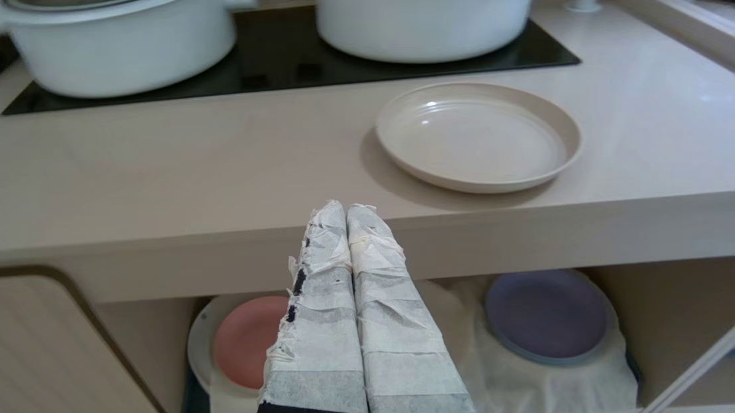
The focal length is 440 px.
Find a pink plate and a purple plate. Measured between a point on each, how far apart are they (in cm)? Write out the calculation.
Pink plate: at (249, 340), depth ~ 81.2 cm
Purple plate: at (545, 313), depth ~ 78.8 cm
Gap in the image plane ~ 54.5 cm
Depth gap = 81.2 - 78.8 = 2.4 cm
Total distance = sqrt(gap in the image plane**2 + depth gap**2) = sqrt(54.5**2 + 2.4**2) = 54.6 cm
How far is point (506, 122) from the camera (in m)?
0.493
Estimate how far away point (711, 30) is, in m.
0.574
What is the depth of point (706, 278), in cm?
59.6
